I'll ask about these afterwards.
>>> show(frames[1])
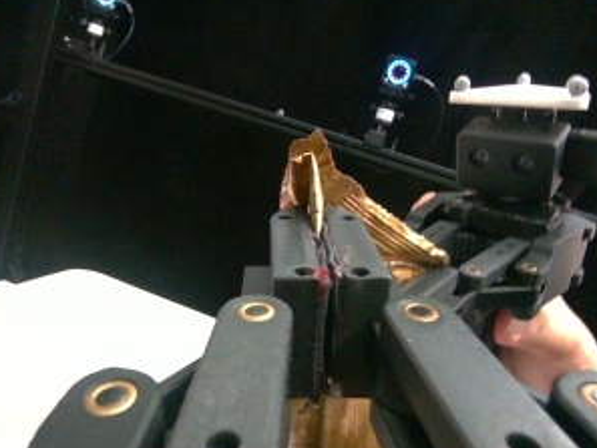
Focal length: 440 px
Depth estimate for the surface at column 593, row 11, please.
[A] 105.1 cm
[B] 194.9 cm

[A] 105.1 cm

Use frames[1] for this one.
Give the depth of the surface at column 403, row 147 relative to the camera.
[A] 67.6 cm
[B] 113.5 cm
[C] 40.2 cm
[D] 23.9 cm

[B] 113.5 cm

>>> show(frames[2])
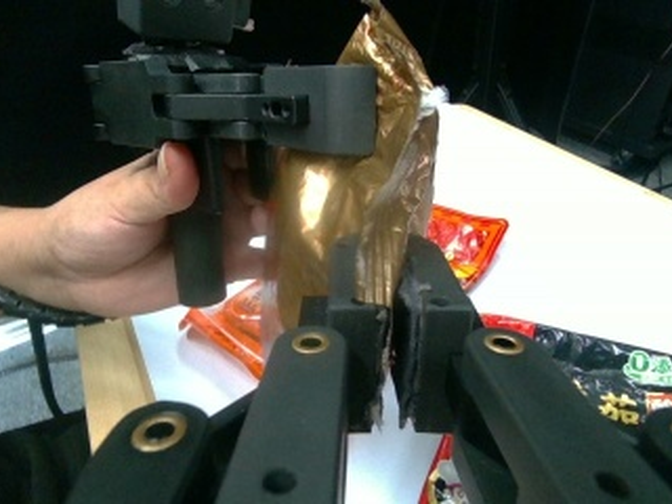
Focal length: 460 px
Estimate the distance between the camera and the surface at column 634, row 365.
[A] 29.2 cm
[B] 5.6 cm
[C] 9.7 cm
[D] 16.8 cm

[A] 29.2 cm

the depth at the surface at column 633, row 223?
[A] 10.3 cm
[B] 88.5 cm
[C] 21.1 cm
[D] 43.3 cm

[D] 43.3 cm

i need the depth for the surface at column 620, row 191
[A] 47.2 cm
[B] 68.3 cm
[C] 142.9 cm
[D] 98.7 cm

[A] 47.2 cm

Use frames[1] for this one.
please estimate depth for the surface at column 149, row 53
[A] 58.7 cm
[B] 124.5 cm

[B] 124.5 cm

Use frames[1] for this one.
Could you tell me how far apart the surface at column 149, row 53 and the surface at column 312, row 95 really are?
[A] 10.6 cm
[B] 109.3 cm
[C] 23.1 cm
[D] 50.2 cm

[D] 50.2 cm

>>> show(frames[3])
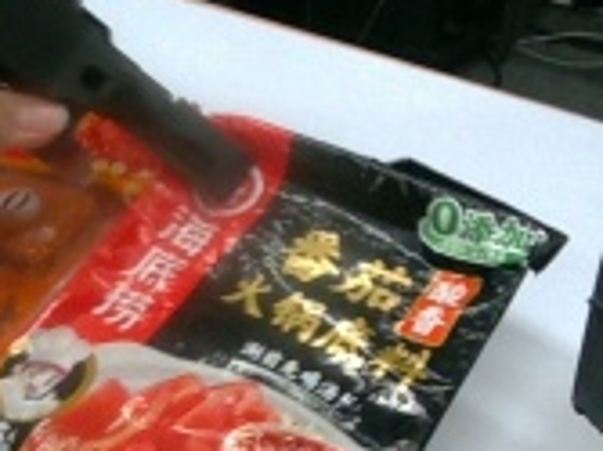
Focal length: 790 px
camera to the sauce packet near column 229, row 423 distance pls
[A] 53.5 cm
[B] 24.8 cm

[B] 24.8 cm

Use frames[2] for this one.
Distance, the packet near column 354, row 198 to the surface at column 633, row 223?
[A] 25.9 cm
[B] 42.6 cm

[B] 42.6 cm

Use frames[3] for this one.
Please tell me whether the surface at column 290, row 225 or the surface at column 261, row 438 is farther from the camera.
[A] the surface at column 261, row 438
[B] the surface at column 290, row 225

[B] the surface at column 290, row 225

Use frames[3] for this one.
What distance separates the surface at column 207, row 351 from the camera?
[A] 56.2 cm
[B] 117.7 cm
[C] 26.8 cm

[C] 26.8 cm

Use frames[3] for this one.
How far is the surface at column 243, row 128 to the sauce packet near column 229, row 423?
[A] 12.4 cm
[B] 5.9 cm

[A] 12.4 cm

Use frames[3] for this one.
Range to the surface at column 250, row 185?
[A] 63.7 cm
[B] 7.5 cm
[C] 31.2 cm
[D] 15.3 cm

[C] 31.2 cm

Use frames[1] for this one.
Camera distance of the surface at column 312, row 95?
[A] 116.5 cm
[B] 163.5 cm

[A] 116.5 cm

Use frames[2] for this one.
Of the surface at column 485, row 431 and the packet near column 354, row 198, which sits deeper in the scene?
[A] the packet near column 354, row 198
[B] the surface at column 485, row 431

[A] the packet near column 354, row 198

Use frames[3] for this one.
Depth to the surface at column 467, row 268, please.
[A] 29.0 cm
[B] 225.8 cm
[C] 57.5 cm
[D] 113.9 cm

[A] 29.0 cm

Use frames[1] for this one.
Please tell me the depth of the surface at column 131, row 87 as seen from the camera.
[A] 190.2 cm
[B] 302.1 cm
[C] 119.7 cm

[C] 119.7 cm

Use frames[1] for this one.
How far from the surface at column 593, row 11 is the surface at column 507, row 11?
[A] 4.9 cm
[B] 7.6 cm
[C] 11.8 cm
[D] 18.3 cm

[D] 18.3 cm

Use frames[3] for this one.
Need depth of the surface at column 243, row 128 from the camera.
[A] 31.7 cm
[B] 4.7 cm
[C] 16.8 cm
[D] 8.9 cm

[A] 31.7 cm

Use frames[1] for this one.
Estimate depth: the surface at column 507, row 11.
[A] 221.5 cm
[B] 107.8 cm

[B] 107.8 cm

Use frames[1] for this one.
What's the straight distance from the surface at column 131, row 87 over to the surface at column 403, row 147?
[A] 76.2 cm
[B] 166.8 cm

[A] 76.2 cm

